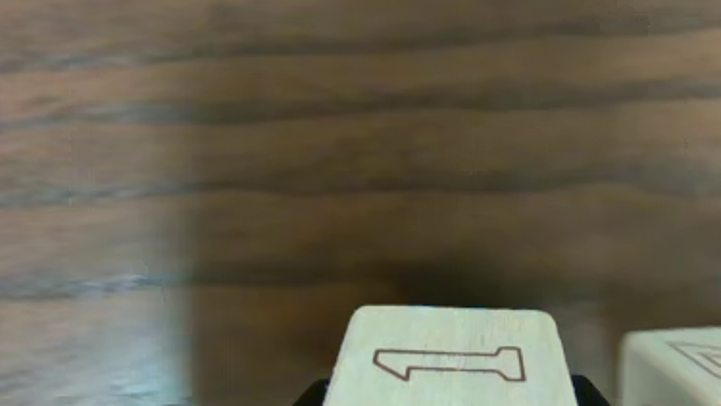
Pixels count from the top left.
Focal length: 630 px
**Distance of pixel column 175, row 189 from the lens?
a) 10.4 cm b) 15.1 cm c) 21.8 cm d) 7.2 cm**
a

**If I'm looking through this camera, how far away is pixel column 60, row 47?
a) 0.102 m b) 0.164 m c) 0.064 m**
a

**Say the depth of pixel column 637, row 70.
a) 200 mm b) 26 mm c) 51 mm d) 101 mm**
d

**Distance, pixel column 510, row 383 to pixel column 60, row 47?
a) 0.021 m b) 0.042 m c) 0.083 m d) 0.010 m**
c

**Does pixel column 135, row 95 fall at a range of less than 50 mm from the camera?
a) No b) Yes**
a

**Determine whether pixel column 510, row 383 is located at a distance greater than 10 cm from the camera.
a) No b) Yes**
a

